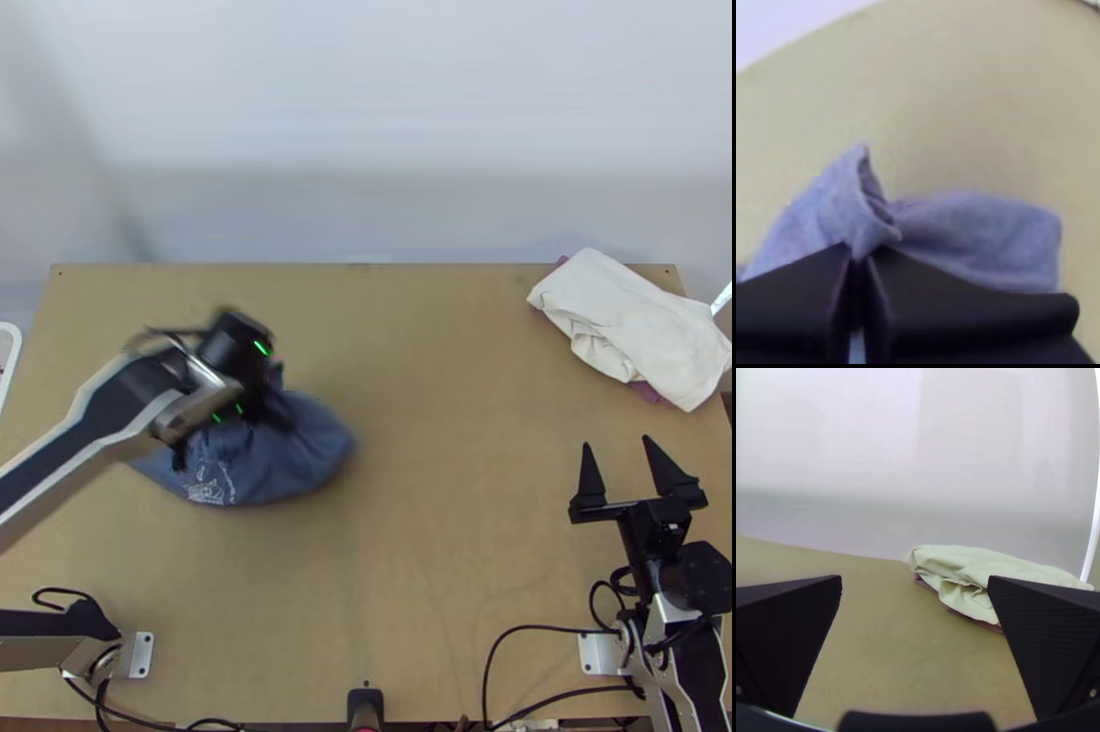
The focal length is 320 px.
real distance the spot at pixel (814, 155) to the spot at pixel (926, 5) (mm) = 286
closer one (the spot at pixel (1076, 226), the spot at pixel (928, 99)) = spot at pixel (1076, 226)
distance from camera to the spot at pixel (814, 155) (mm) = 342
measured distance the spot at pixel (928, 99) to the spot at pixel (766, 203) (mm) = 224
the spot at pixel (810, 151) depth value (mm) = 344
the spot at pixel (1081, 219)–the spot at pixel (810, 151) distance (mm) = 316
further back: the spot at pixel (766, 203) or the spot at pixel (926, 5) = spot at pixel (926, 5)
